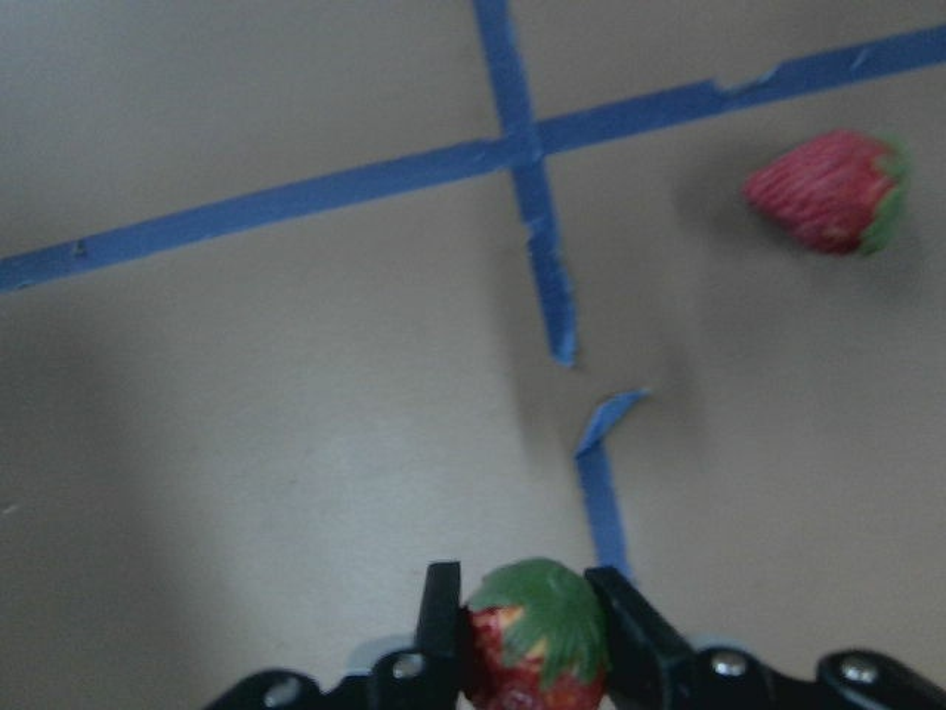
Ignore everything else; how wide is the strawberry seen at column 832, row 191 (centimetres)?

3.3

